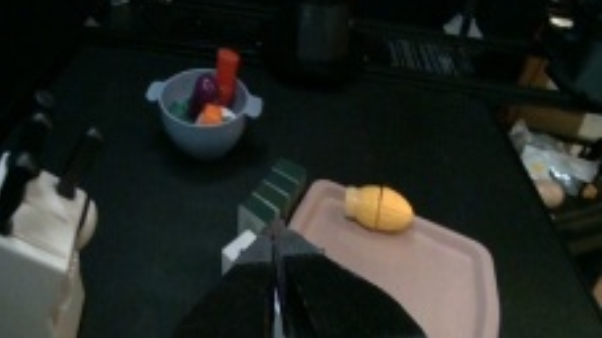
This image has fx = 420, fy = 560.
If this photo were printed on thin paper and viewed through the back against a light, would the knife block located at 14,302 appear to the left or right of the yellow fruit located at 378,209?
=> right
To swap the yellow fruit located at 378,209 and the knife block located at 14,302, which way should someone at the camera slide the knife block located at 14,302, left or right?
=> right
